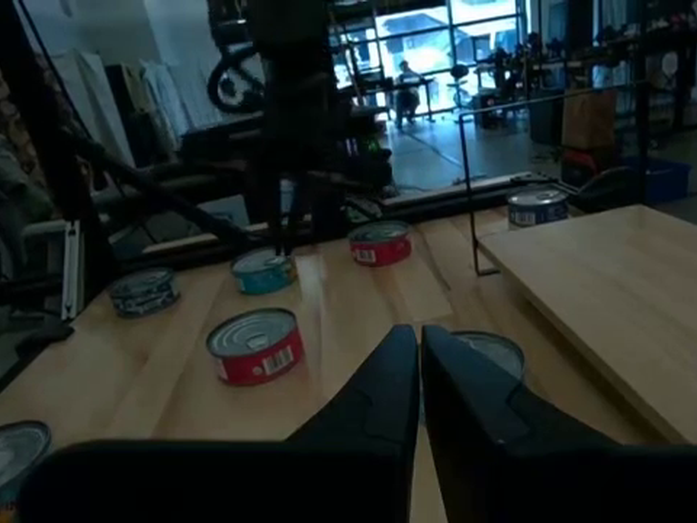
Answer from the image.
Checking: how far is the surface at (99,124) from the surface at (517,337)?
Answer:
Around 396.6 centimetres.
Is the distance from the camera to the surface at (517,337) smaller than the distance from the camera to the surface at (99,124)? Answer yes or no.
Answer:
Yes
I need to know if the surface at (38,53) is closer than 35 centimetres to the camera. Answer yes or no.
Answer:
No
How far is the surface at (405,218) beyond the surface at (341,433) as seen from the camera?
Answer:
Roughly 70.4 centimetres.
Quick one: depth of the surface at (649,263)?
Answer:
The depth is 39.2 centimetres.
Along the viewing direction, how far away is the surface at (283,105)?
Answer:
I'd estimate 40.2 centimetres.
